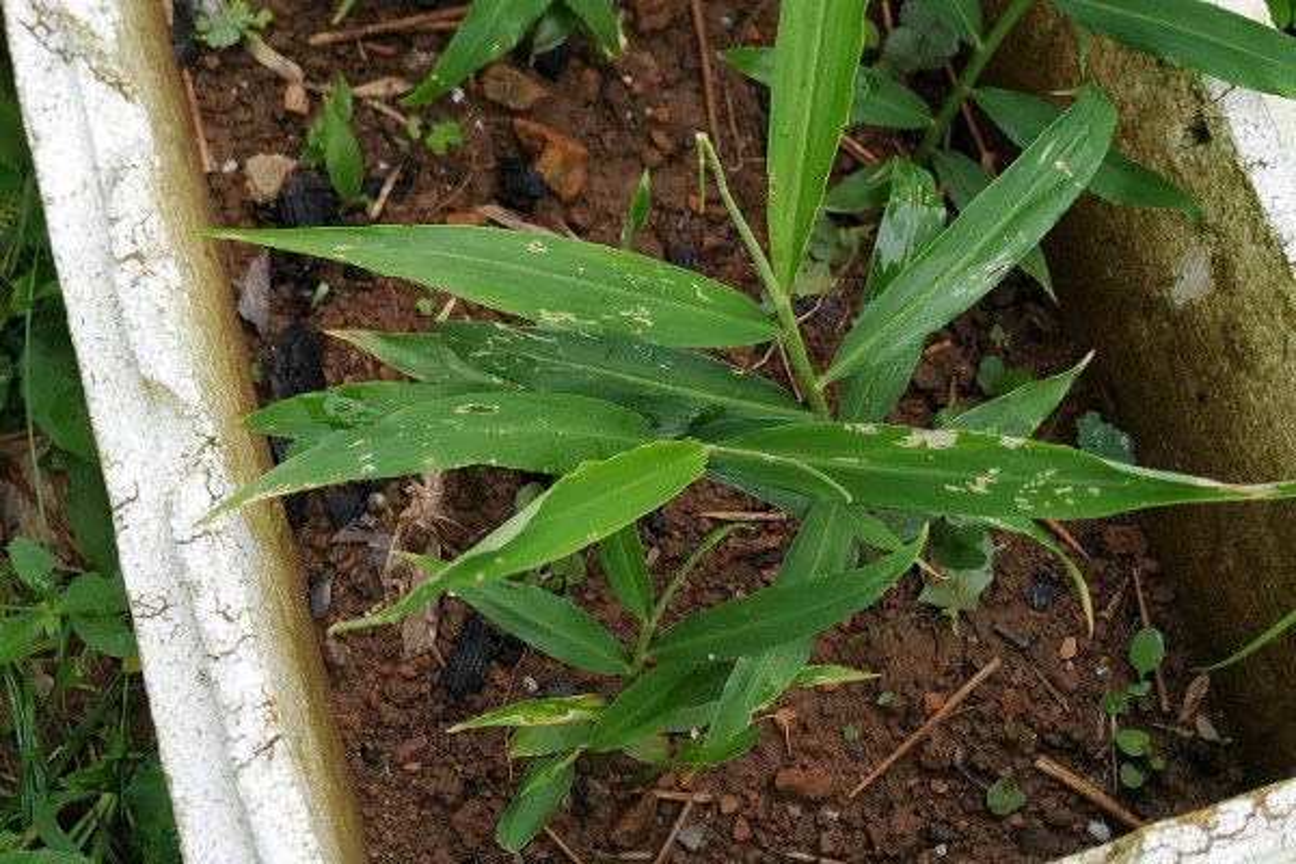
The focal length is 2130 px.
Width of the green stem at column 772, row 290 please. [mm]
5 mm.

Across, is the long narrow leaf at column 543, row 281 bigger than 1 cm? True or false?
True.

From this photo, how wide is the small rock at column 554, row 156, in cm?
1.9 cm.

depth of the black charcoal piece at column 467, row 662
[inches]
30.4 in.

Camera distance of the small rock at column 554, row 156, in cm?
84.2 cm.

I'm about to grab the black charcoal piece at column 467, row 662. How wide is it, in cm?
1.5 cm.

